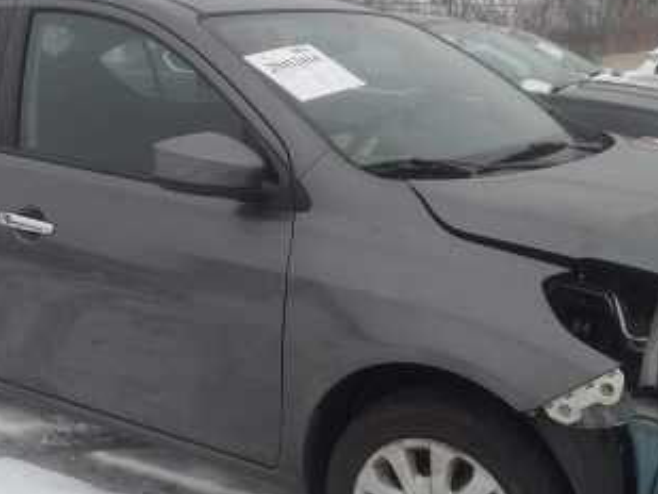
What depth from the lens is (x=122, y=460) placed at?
362 cm

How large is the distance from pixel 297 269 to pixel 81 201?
0.85 metres

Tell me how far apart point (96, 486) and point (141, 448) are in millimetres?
344

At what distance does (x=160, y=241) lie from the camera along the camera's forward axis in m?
2.92

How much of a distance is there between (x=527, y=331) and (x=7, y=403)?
104 inches

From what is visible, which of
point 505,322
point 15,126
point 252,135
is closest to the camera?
point 505,322

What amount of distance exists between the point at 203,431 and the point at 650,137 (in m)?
4.27

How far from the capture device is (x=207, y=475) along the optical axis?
3.53 meters

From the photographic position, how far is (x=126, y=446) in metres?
3.76

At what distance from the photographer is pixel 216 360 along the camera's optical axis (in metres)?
2.85

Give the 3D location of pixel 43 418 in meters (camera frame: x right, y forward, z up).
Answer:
(-1.19, 4.00, -0.72)

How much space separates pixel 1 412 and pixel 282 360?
6.16 feet

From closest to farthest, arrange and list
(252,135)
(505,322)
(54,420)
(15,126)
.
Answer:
1. (505,322)
2. (252,135)
3. (15,126)
4. (54,420)

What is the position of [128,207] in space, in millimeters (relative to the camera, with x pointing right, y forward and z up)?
(-622, 3013, 120)

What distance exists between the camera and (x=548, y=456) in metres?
2.42

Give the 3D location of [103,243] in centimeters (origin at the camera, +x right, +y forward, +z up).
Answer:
(-71, 303, 1)

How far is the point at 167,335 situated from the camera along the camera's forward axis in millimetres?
2937

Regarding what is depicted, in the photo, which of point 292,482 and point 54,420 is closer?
point 292,482

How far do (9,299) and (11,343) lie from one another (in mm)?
169

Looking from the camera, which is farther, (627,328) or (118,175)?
(118,175)

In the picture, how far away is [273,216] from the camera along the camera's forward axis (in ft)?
9.03

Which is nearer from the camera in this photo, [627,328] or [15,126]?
[627,328]

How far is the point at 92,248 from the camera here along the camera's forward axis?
305cm
